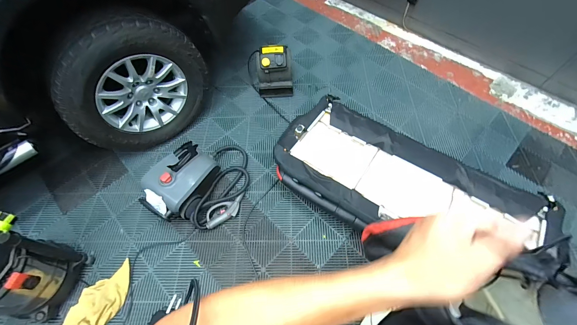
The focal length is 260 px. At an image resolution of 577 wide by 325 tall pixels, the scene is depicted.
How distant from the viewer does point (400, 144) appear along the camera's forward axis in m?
1.313

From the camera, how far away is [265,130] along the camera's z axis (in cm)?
166.1

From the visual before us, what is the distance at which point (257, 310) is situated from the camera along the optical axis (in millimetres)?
246

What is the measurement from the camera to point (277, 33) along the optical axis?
192.8cm

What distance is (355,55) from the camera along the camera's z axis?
1.893 metres

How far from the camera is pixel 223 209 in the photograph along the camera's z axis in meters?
1.381

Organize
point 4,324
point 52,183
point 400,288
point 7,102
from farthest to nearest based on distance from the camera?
point 52,183, point 4,324, point 7,102, point 400,288

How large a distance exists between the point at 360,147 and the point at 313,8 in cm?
155.1

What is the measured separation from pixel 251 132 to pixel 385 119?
844mm

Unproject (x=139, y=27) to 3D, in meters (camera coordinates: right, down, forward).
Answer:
(-0.657, -0.593, 1.155)

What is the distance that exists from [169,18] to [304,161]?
3.440 feet

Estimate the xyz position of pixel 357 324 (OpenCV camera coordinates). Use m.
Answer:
(0.292, 0.681, 1.103)

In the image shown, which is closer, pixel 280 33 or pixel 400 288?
pixel 400 288

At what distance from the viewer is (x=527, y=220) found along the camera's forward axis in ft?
3.604

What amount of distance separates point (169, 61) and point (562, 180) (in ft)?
6.857

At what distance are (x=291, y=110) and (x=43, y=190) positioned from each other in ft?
4.899

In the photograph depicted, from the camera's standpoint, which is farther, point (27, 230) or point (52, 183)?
point (52, 183)

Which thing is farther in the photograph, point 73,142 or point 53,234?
point 73,142

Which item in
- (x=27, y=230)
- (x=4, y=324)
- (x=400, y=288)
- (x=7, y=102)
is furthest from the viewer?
(x=27, y=230)

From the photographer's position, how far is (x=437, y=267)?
23.1 centimetres

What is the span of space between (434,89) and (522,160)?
2.039 feet

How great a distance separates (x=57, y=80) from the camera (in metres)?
1.074

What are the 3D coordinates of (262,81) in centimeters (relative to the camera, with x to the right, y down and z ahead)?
(-16.8, -51.3, 166.9)
